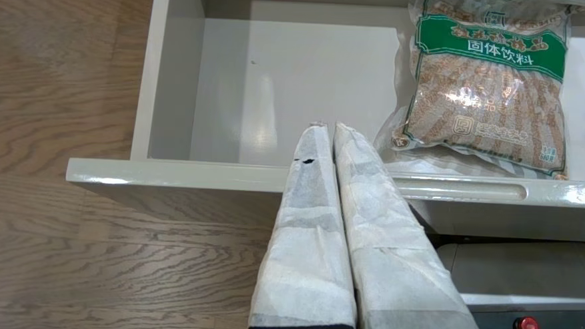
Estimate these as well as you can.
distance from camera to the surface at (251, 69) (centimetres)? Relative to the camera, the surface at (251, 69) sits at a depth of 59.9 cm.
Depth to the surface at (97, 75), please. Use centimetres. The z-distance from the camera to the surface at (97, 75) is 100.4 cm.
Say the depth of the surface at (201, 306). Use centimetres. The z-distance from the camera to the surface at (201, 306) is 89.3 cm.
